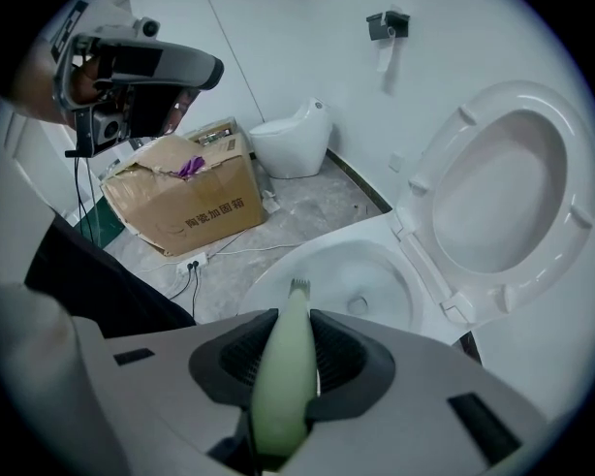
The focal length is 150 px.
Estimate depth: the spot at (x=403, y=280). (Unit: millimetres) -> I'd estimate 331 millimetres.
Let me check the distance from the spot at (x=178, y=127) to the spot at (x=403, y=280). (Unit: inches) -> Best guess: 83.3 inches.
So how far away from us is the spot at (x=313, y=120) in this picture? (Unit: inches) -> It's 33.9 inches away.
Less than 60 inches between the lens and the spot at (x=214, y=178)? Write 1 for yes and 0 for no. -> 1
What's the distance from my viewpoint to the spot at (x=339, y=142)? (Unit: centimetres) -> Maybe 117.5 centimetres.
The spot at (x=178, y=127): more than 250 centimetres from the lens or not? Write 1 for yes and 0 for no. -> 0
